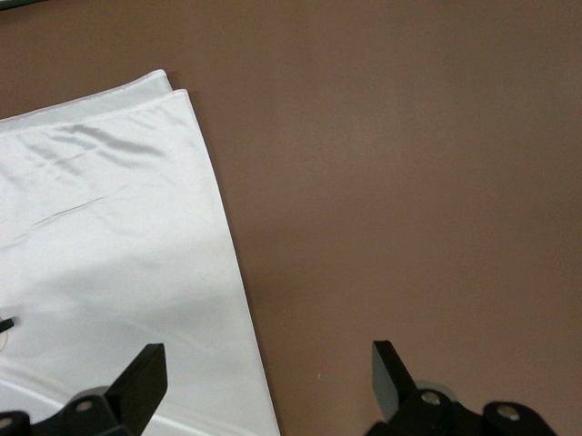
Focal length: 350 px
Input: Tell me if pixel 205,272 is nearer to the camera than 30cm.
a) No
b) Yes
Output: a)
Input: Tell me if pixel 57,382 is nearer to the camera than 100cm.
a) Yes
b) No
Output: a)
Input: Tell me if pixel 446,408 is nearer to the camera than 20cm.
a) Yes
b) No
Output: a)
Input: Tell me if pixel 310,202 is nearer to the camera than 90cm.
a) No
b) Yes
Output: b)
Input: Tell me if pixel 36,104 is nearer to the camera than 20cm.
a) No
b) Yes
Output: a)
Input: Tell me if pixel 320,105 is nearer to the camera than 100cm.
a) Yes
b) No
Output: a)
